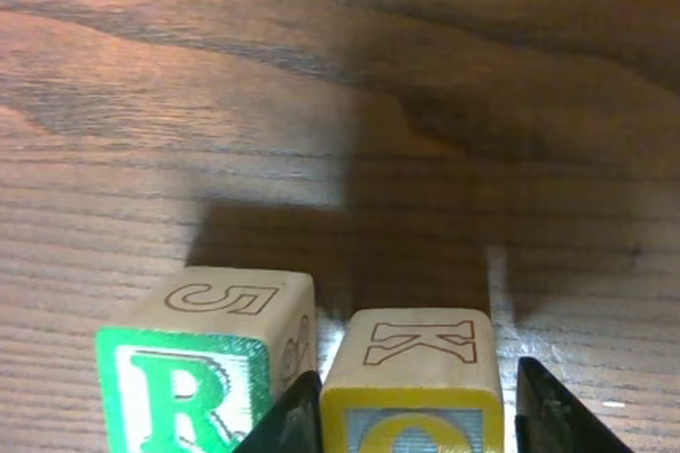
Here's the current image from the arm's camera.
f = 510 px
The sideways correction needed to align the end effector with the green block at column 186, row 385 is 4 centimetres to the left.
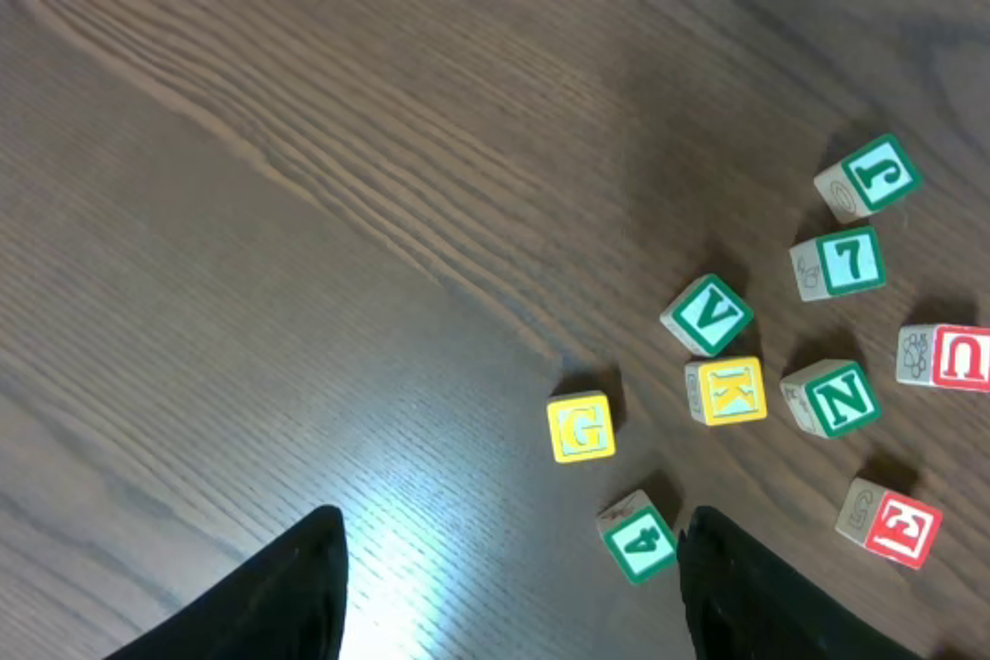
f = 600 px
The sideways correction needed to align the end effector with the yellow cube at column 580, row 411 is 4 centimetres to the right.
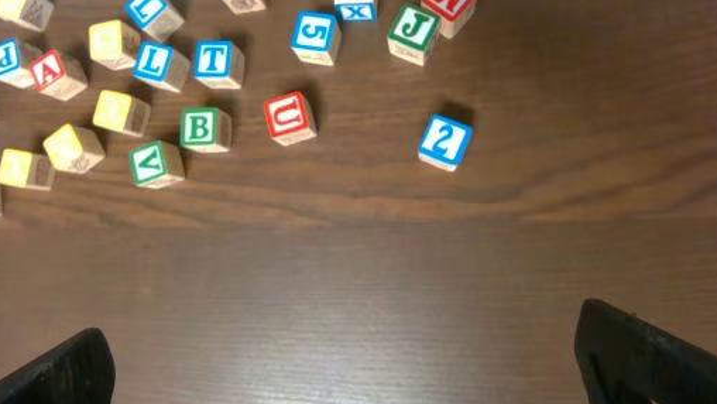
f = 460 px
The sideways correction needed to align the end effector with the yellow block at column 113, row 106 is 18 centimetres to the left.
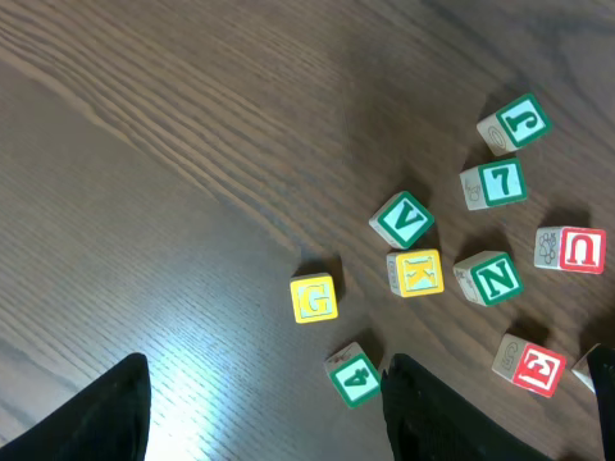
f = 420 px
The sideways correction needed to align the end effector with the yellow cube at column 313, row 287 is 4 centimetres to the right.
